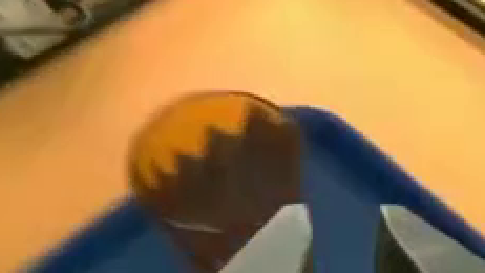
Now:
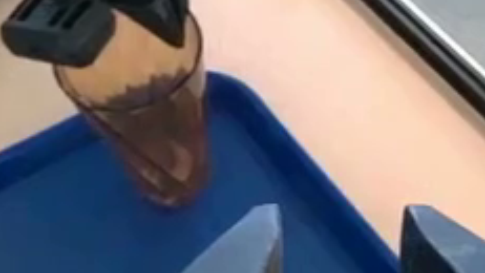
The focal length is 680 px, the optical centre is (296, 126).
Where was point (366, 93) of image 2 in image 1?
[464, 105]
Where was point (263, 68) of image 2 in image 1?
[347, 93]
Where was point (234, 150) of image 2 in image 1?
[333, 186]
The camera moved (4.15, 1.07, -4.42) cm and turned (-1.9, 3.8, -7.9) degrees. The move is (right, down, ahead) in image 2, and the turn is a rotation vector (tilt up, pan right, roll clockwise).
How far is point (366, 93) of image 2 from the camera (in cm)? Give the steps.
In image 1: (464, 105)
Lens distortion: small
Without the rotation = (464, 105) rotated by (1.9, -3.8, 7.9) degrees = (420, 103)
Disparity in x = 420 - 366 = 54 px
Pixels from centre = 420 - 296 = 124 px
Depth = (focal length · move right - pixels from centre · move ahead) / disparity = (680 · 4.15 - 124 · (-4.42)) / 54 = (2822 - (-548.08)) / 54 = 3370.08 / 54 = 62.4 cm
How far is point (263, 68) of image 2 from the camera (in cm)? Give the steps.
In image 1: (347, 93)
Lens distortion: small
Without the rotation = (347, 93) rotated by (1.9, -3.8, 7.9) degrees = (308, 75)
Disparity in x = 308 - 263 = 45 px
Pixels from centre = 308 - 296 = 12 px
Depth = (focal length · move right - pixels from centre · move ahead) / disparity = (680 · 4.15 - 12 · (-4.42)) / 45 = (2822 - (-53.04)) / 45 = 2875.04 / 45 = 63.9 cm
